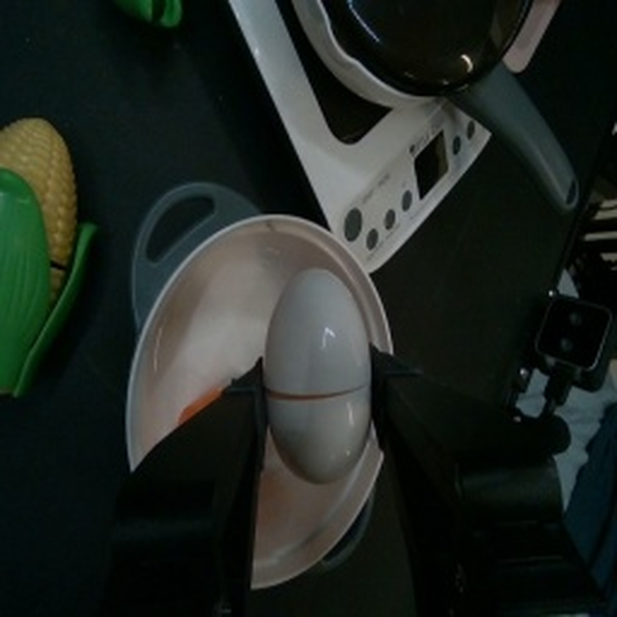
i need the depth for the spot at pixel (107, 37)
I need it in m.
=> 0.16 meters.
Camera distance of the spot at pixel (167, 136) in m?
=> 0.17 meters.
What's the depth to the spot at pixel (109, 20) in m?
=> 0.16 meters.
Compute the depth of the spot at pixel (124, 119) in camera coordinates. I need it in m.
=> 0.16 meters.
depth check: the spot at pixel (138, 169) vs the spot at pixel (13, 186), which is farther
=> The spot at pixel (138, 169).
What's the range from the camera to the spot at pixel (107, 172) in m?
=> 0.16 meters.
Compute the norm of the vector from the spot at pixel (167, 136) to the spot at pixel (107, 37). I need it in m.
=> 0.04 meters.
